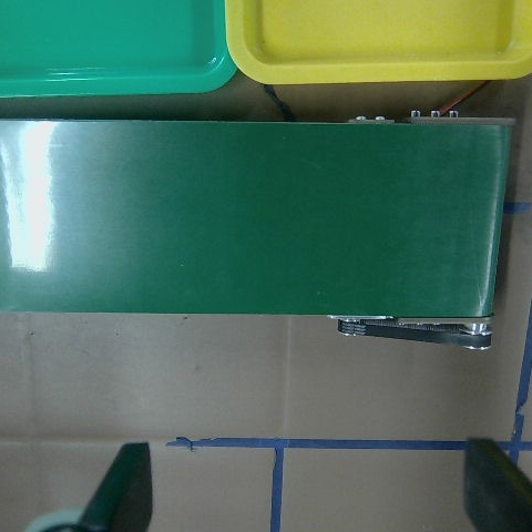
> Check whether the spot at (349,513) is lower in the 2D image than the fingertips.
yes
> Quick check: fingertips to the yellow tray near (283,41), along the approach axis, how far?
~29 cm
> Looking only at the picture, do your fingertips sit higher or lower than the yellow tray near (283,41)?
lower
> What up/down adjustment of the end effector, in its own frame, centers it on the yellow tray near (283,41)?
up 22 cm
